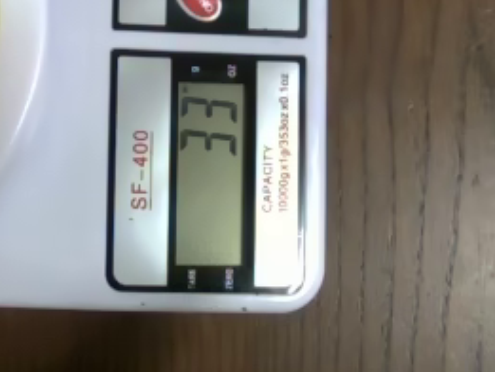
How much jaw opening does the display require in cm?

approximately 1.9 centimetres

How much distance separates the camera from the scale in cm?

approximately 17.4 centimetres

Calculate the distance from the display seen at (209, 223) to the scale seen at (120, 192). (Unit: cm)

approximately 2.6 centimetres

